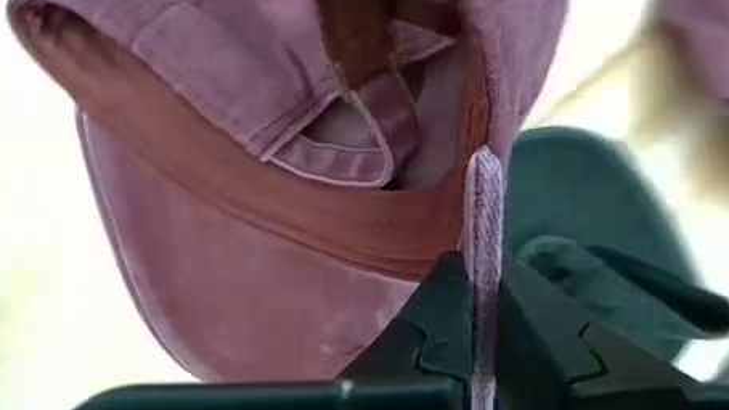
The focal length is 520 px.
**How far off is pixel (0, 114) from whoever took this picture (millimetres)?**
It's about 270 millimetres away.

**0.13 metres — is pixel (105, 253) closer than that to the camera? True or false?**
False.

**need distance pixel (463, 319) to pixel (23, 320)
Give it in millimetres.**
Around 271 millimetres.

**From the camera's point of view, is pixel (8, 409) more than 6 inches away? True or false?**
True.

